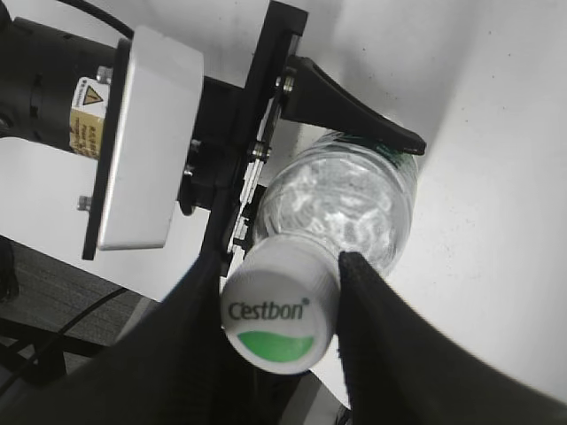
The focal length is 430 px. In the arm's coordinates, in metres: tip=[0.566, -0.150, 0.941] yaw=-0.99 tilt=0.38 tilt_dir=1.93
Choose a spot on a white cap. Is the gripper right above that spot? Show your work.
White cap: at (280, 316)
Where the gripper would land: (281, 287)
Offset right in the image: about 0.005 m
Offset up in the image: about 0.000 m
Image right, in the arm's axes = (cos(yaw), sin(yaw)) = (cos(-0.99), sin(-0.99)) = (0.549, -0.836)
Image up, in the arm's axes = (-sin(yaw), cos(yaw)) = (0.836, 0.549)
Move = offset right * image right + offset up * image up = 0.005 * (0.549, -0.836) + 0.000 * (0.836, 0.549) = (0.003, -0.004) m
New position = tip + move = (0.566, -0.150) + (0.003, -0.004) = (0.569, -0.154) m
Length of the move = sqrt(0.003^2 + (-0.004)^2) = 0.005 m
Lined up (within 0.02 m)? 0.005 < 0.02, so yes
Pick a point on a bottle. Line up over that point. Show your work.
Bottle: at (340, 207)
Where the gripper would land: (281, 287)
Offset right in the image: about 0.006 m
Offset up in the image: about 0.007 m
Image right, in the arm's axes = (cos(yaw), sin(yaw)) = (cos(-0.99), sin(-0.99)) = (0.549, -0.836)
Image up, in the arm's axes = (-sin(yaw), cos(yaw)) = (0.836, 0.549)
Move = offset right * image right + offset up * image up = 0.006 * (0.549, -0.836) + 0.007 * (0.836, 0.549) = (0.009, -0.001) m
New position = tip + move = (0.566, -0.150) + (0.009, -0.001) = (0.575, -0.151) m
Length of the move = sqrt(0.009^2 + (-0.001)^2) = 0.009 m
Lined up before the move (within 0.02 m)? 0.009 < 0.02, so yes
